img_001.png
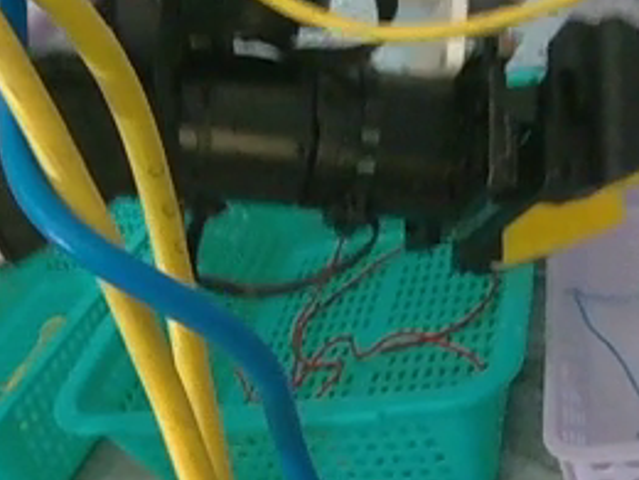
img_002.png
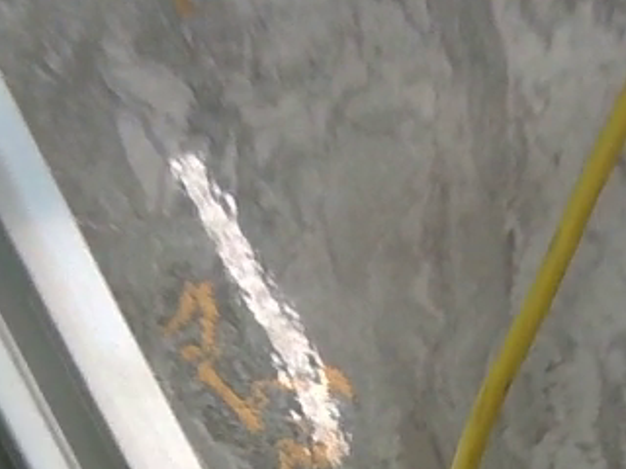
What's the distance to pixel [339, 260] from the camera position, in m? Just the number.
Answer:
0.104
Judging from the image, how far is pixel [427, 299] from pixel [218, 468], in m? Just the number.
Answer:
0.039
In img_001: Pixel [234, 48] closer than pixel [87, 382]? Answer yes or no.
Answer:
Yes.
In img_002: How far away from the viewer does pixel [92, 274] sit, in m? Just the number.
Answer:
0.120
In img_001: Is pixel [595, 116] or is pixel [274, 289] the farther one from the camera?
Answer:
pixel [274, 289]
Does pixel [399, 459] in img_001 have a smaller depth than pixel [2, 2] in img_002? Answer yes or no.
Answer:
No.
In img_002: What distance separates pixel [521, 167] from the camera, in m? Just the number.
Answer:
0.097
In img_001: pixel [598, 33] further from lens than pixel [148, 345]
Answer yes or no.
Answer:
Yes.
